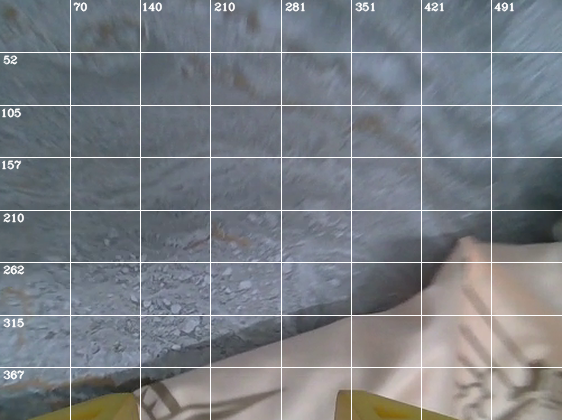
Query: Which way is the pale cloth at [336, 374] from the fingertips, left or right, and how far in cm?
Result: 3.5 to the right
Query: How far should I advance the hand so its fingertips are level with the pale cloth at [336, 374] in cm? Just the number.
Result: 4.9
